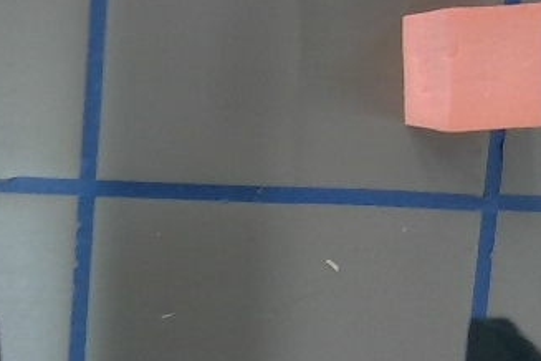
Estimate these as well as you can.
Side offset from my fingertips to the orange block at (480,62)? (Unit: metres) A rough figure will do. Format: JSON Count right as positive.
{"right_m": 0.14}
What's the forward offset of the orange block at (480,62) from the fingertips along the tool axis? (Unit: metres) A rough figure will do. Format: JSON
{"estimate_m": 0.25}
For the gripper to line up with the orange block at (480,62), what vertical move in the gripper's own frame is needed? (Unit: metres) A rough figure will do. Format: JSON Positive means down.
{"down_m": -0.03}
